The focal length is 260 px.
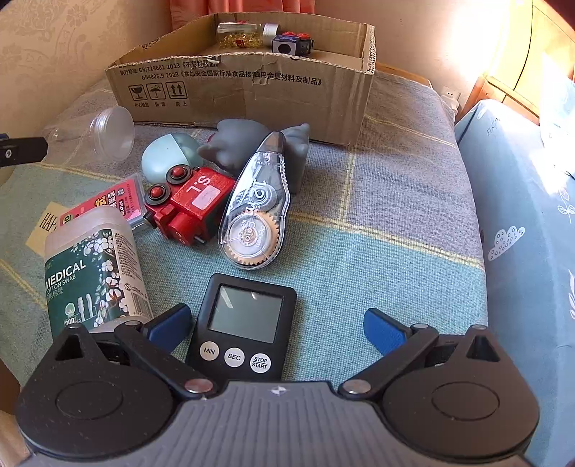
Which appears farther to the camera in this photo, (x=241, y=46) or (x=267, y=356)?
(x=241, y=46)

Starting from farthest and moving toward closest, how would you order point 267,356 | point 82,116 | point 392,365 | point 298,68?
point 82,116 → point 298,68 → point 267,356 → point 392,365

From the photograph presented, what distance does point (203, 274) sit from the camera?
16.7 cm

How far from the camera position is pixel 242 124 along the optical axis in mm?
179

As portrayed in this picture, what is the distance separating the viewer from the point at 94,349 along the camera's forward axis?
6.4 centimetres

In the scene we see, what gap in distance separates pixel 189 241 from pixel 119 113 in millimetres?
155

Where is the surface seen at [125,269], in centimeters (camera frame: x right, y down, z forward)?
(-8.2, 1.2, 12.7)

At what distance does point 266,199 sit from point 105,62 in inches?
19.34

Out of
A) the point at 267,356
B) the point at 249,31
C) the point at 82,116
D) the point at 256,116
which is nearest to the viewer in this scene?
the point at 267,356

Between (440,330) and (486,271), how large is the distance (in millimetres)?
550

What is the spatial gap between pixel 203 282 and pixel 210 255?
2.0 centimetres

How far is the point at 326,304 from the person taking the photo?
0.520 feet

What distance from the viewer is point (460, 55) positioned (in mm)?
663

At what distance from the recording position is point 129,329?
0.080m

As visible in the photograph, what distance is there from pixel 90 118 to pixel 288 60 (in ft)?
0.910

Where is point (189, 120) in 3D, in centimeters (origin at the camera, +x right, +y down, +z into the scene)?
(-8.7, -12.4, 23.3)

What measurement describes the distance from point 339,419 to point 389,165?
0.220 meters

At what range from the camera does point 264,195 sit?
158 mm

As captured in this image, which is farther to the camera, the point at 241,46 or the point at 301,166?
the point at 241,46

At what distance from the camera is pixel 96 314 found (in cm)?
10.8

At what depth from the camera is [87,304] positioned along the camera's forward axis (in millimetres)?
110

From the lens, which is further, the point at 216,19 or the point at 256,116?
the point at 216,19

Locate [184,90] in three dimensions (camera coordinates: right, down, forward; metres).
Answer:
(-0.084, -0.141, 0.201)
